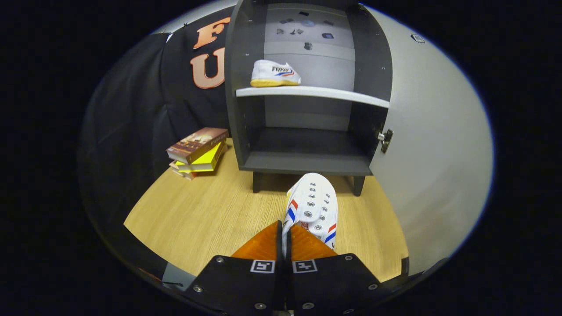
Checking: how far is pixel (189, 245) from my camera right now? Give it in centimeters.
The depth is 26.0 centimeters.

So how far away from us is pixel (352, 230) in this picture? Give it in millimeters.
It's 306 millimeters away.

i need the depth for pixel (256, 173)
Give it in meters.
0.401 meters or so.

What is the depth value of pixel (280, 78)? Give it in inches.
The depth is 9.9 inches.

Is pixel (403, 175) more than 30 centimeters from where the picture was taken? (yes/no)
no

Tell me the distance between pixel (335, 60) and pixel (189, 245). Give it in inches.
About 32.0 inches, straight-line.

